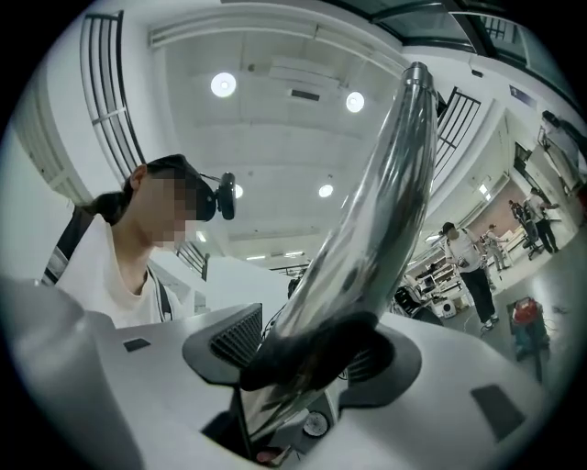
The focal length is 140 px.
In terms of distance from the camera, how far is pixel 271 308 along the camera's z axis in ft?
12.99

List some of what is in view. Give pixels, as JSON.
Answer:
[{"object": "black collar", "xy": [312, 354]}, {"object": "wide tube", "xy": [385, 201]}]
